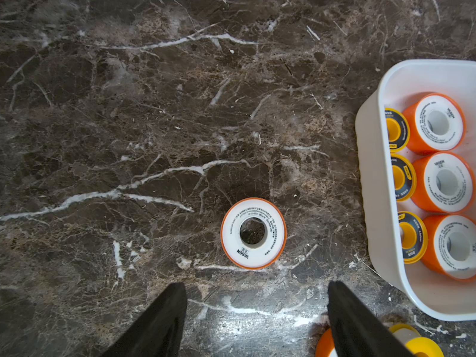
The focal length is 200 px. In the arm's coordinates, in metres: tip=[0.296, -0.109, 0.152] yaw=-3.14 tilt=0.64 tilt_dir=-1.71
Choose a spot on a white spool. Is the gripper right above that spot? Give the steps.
White spool: at (458, 238)
Spot straight below the gripper: (243, 247)
Error right in the image ≈ 0.256 m
Error up in the image ≈ 0.006 m
Image right, in the arm's axes = (cos(yaw), sin(yaw)) = (cos(-3.14), sin(-3.14)) = (-1.000, -0.002)
Image up, in the arm's axes = (-sin(yaw), cos(yaw)) = (0.002, -1.000)
Move = error right * image right + error up * image up = 0.256 * (-1.000, -0.002) + 0.006 * (0.002, -1.000) = (-0.256, -0.007) m
Goal = tip + move = (0.296, -0.109) + (-0.256, -0.007) = (0.040, -0.116) m
Length of the move = sqrt((-0.256)^2 + (-0.007)^2) = 0.256 m
Lined up (within 0.02 m)? 0.256 >= 0.02, so no
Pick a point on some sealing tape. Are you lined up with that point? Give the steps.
Sealing tape: at (435, 115)
Spot straight below the gripper: (243, 247)
Error right in the image ≈ 0.242 m
Error up in the image ≈ 0.148 m
Image right, in the arm's axes = (cos(yaw), sin(yaw)) = (cos(-3.14), sin(-3.14)) = (-1.000, -0.002)
Image up, in the arm's axes = (-sin(yaw), cos(yaw)) = (0.002, -1.000)
Move = error right * image right + error up * image up = 0.242 * (-1.000, -0.002) + 0.148 * (0.002, -1.000) = (-0.242, -0.148) m
Goal = tip + move = (0.296, -0.109) + (-0.242, -0.148) = (0.054, -0.257) m
Length of the move = sqrt((-0.242)^2 + (-0.148)^2) = 0.284 m
Lined up (within 0.02 m)? 0.284 >= 0.02, so no
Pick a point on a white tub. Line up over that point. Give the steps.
White tub: at (437, 288)
Spot straight below the gripper: (243, 247)
Error right in the image ≈ 0.220 m
Error up in the image ≈ -0.045 m
Image right, in the arm's axes = (cos(yaw), sin(yaw)) = (cos(-3.14), sin(-3.14)) = (-1.000, -0.002)
Image up, in the arm's axes = (-sin(yaw), cos(yaw)) = (0.002, -1.000)
Move = error right * image right + error up * image up = 0.220 * (-1.000, -0.002) + (-0.045) * (0.002, -1.000) = (-0.220, 0.045) m
Goal = tip + move = (0.296, -0.109) + (-0.220, 0.045) = (0.076, -0.064) m
Length of the move = sqrt((-0.220)^2 + 0.045^2) = 0.225 m
Lined up to begin with (within 0.02 m)? 0.225 >= 0.02, so no
